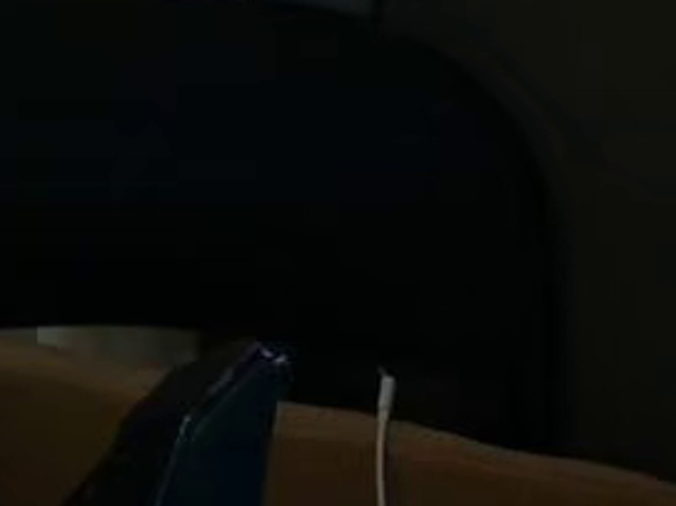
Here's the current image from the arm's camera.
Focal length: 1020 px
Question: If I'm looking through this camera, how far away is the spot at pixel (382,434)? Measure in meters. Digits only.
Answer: 0.48

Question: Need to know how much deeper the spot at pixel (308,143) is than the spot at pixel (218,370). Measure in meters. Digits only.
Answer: 0.44

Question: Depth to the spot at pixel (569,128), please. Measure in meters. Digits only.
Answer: 0.61

